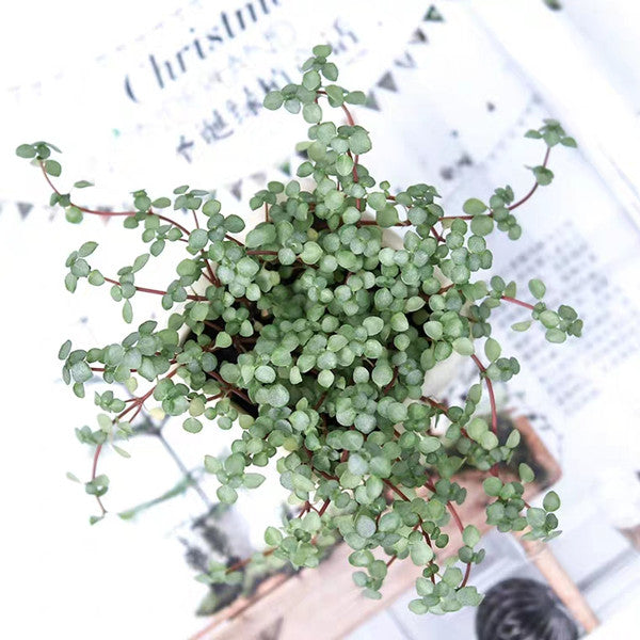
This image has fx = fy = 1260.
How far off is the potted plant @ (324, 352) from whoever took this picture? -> About 40.0 centimetres
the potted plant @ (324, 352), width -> About 20.0 centimetres
